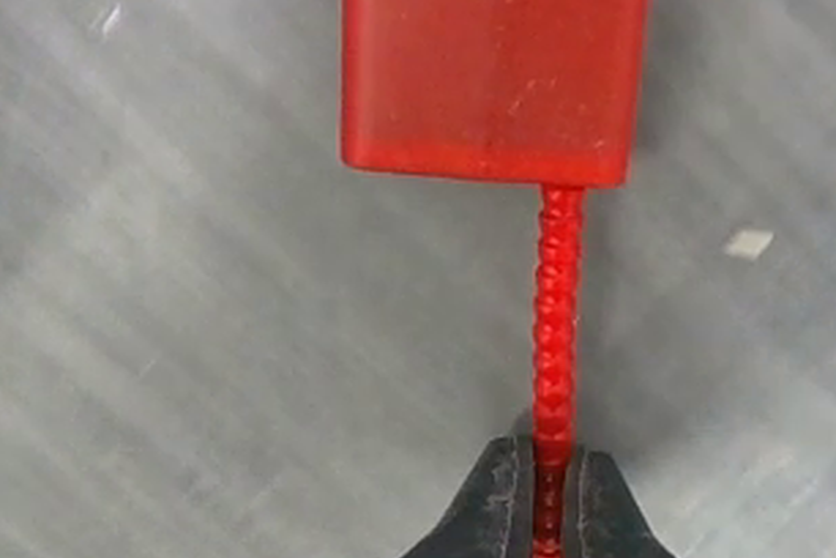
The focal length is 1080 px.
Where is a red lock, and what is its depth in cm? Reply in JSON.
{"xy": [495, 12], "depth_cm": 11.2}
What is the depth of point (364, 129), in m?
0.117
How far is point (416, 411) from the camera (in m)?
0.150
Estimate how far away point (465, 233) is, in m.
0.141
